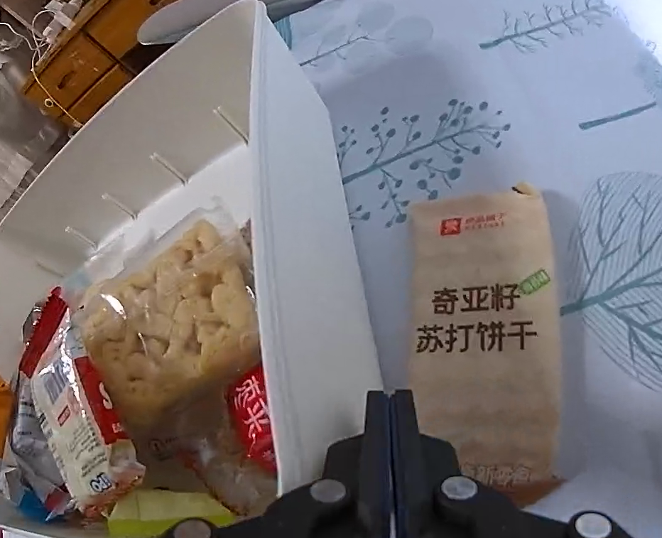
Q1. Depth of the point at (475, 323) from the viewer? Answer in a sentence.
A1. The point at (475, 323) lies at roughly 151 mm from the camera.

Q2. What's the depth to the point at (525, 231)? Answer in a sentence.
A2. From the lens, the point at (525, 231) is about 154 mm away.

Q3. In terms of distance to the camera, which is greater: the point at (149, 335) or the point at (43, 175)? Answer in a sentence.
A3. Of the pair the point at (149, 335) and the point at (43, 175), the one farther out is the point at (43, 175).

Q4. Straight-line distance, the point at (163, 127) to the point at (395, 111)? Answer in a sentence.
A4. A string stretched from the point at (163, 127) to the point at (395, 111) would measure 150 mm.

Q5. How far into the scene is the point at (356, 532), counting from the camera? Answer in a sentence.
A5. From where the picture was taken, the point at (356, 532) is about 68 mm away.

